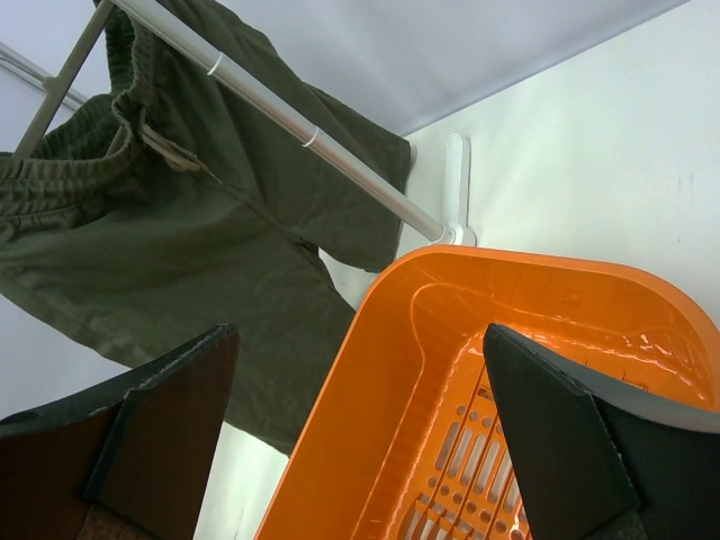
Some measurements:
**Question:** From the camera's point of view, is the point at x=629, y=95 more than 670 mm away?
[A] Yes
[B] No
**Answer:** [B] No

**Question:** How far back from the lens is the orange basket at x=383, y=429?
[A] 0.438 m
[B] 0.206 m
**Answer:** [A] 0.438 m

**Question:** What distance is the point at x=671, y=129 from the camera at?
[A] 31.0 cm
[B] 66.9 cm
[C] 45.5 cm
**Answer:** [C] 45.5 cm

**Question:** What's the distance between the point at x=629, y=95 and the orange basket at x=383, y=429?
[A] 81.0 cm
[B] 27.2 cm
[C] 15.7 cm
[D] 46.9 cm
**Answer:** [D] 46.9 cm

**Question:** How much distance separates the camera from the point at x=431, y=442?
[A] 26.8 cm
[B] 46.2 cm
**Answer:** [B] 46.2 cm

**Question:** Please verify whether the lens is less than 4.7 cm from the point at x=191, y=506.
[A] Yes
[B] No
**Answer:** [B] No

